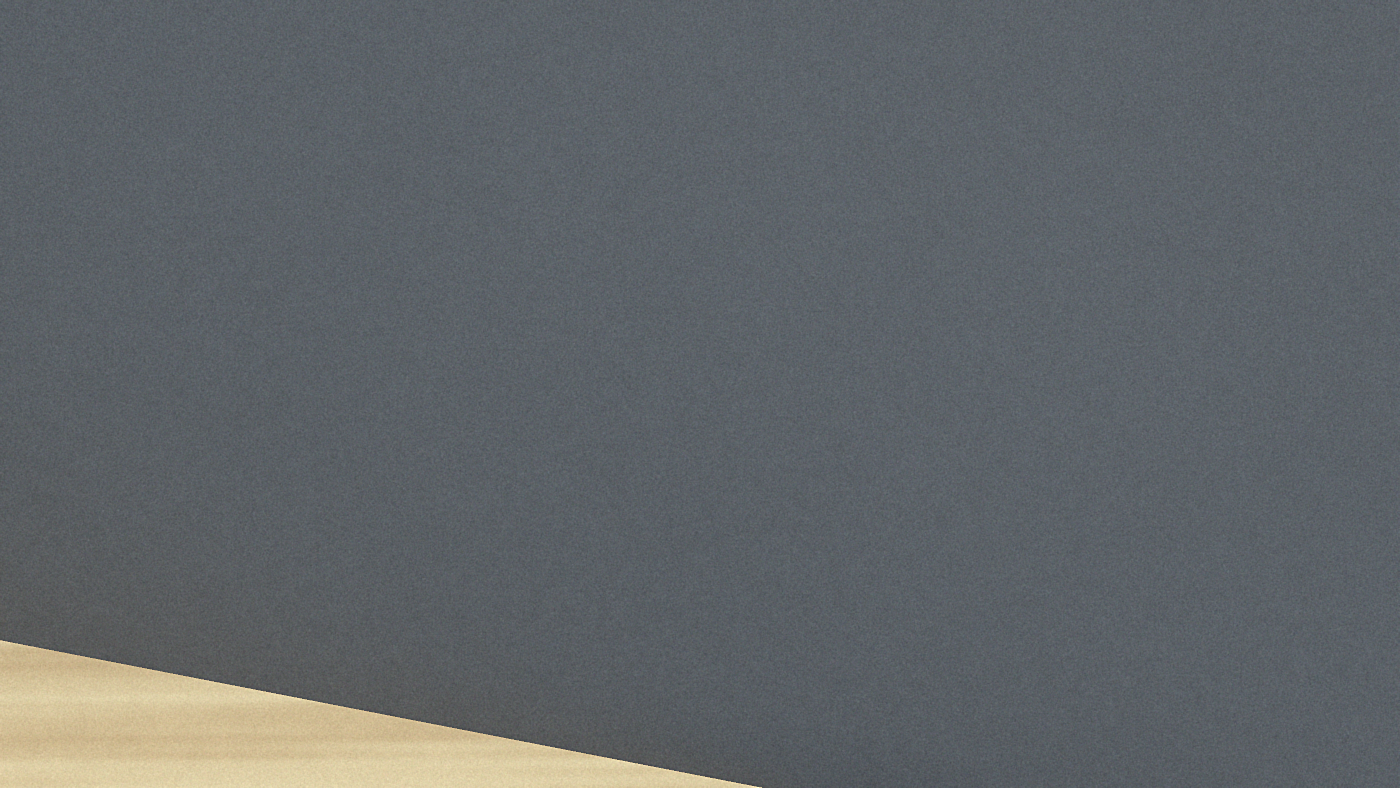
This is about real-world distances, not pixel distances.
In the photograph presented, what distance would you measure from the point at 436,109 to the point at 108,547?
90mm

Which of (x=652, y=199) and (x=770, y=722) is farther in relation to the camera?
(x=770, y=722)

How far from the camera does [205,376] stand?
0.31 m

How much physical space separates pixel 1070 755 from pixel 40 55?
0.488 feet

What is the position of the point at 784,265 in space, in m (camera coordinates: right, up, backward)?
(0.009, 0.014, -0.275)

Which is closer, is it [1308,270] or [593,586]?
[1308,270]

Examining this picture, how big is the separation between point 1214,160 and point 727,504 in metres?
0.07

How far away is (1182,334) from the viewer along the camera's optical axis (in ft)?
0.87

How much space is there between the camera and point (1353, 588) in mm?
278

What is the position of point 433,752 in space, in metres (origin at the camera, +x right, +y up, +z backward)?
(-0.035, -0.047, -0.327)

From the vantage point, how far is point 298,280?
296mm

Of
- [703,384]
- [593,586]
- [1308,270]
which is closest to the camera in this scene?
[1308,270]

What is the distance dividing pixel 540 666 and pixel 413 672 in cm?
1.9

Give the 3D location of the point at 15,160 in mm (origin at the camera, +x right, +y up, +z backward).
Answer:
(-82, 28, -299)

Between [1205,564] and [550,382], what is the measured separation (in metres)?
0.08

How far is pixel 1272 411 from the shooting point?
0.27 metres

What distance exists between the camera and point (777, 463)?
29.1 centimetres

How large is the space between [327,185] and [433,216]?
1.3 cm

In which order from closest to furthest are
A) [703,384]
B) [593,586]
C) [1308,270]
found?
1. [1308,270]
2. [703,384]
3. [593,586]

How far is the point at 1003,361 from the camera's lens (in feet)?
0.90

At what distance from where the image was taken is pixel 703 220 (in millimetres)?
275

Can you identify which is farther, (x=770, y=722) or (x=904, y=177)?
(x=770, y=722)

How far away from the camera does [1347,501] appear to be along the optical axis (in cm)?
27.1
